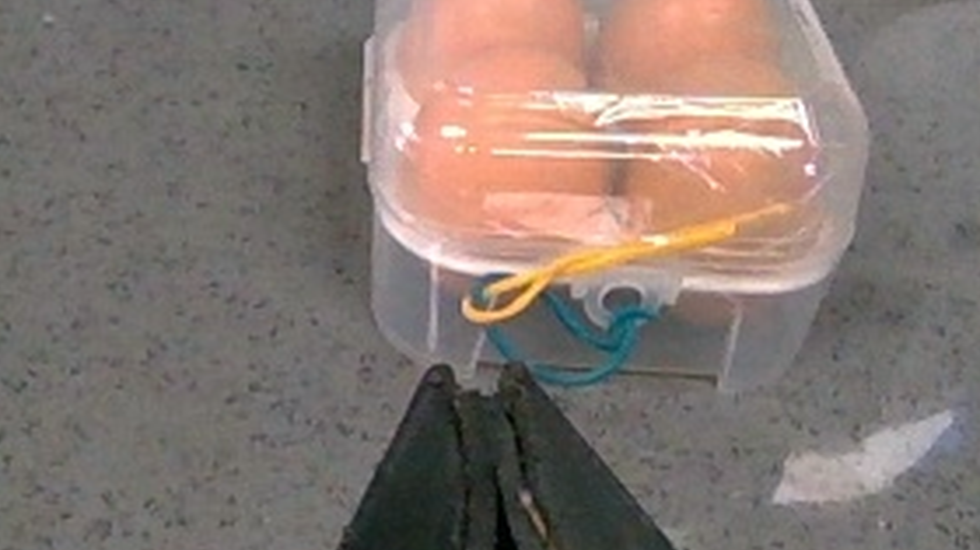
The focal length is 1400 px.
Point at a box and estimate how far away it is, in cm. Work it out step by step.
Position in the image: (607, 99)
Edge pixels: (366, 139), (866, 155)
Span in the image = √((866 - 366)² + (155 - 139)²) = 500 px
Actual span ≈ 10.1 cm
Depth = focal length · actual span / span in the image = 1400 · 10.1 / 500 = 28.3 cm
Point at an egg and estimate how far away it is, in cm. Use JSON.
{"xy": [687, 5], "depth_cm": 31.5}
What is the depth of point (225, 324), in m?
0.307
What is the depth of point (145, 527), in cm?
26.0
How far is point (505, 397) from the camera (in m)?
0.095
